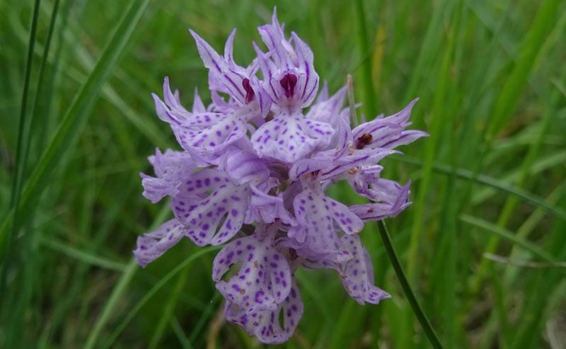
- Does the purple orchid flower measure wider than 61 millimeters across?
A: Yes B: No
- B
